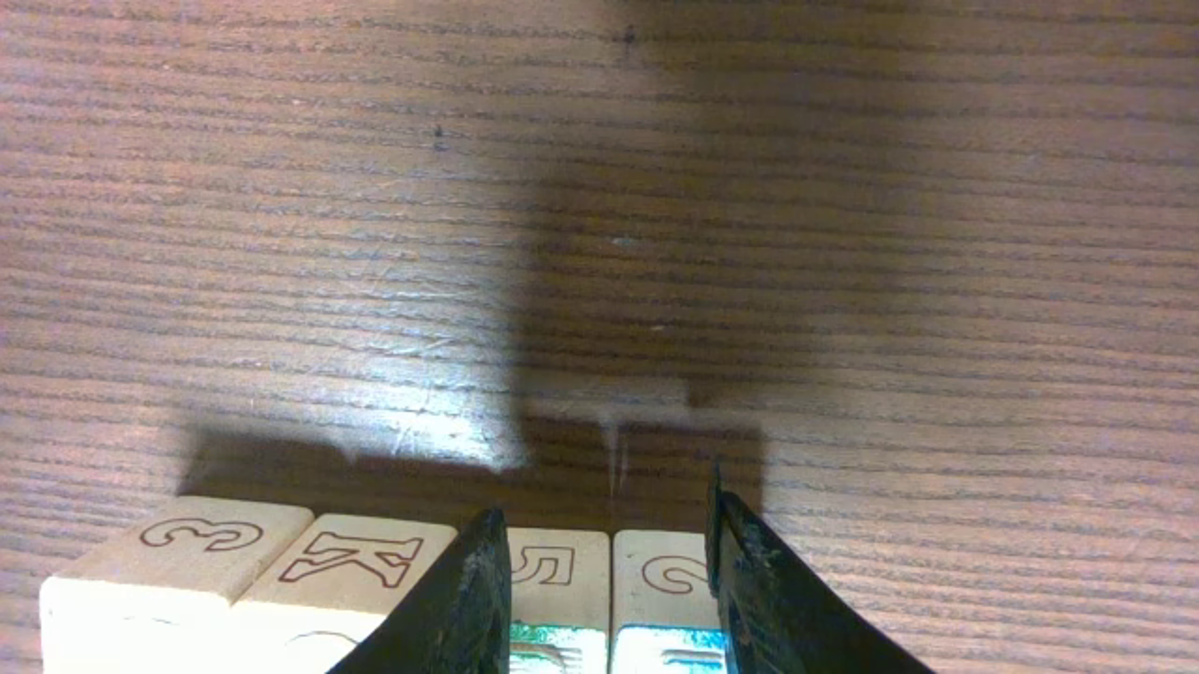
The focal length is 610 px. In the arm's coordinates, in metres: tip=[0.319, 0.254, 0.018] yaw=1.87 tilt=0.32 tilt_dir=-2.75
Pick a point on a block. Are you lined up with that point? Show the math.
Block: at (135, 605)
Where the gripper would land: (597, 493)
Error right in the image ≈ -0.073 m
Error up in the image ≈ -0.010 m
Image right, in the arm's axes = (cos(yaw), sin(yaw)) = (cos(1.87), sin(1.87)) = (-0.295, 0.956)
Image up, in the arm's axes = (-sin(yaw), cos(yaw)) = (-0.956, -0.295)
Move = error right · image right + error up · image up = -0.073 · (-0.295, 0.956) + (-0.010) · (-0.956, -0.295) = (0.031, -0.067) m
Target = tip + move = (0.319, 0.254) + (0.031, -0.067) = (0.350, 0.187) m
Length of the move = √(0.031² + (-0.067)²) = 0.074 m
Lined up (within 0.02 m)? 0.074 ≥ 0.02, so no
